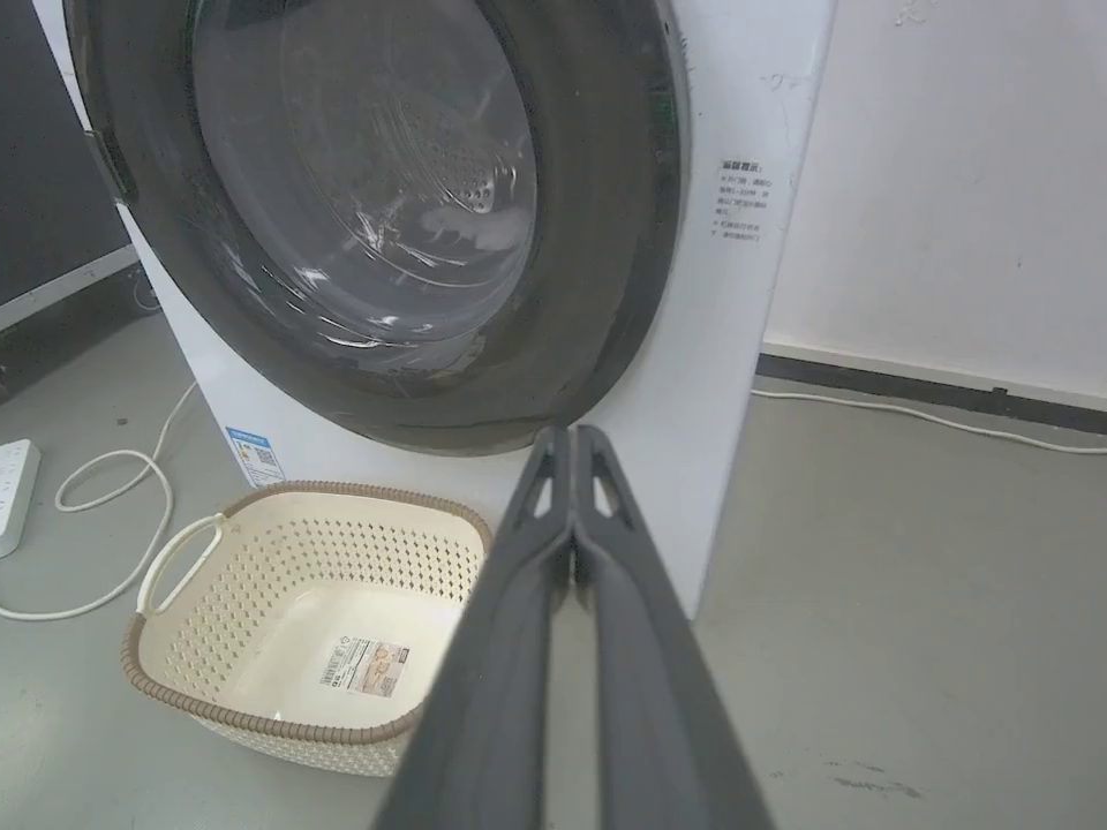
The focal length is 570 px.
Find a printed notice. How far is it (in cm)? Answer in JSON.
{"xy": [363, 666], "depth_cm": 59.9}
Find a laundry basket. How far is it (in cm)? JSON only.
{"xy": [287, 647], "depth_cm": 61.9}
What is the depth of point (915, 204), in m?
0.775
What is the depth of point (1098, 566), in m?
0.670
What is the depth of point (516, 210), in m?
0.432
